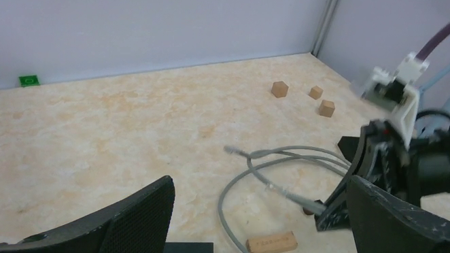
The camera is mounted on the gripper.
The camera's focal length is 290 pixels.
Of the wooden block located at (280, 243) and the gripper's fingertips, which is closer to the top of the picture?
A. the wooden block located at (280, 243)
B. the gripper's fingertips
B. the gripper's fingertips

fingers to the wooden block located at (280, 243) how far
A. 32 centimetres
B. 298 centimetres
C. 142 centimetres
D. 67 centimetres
A. 32 centimetres

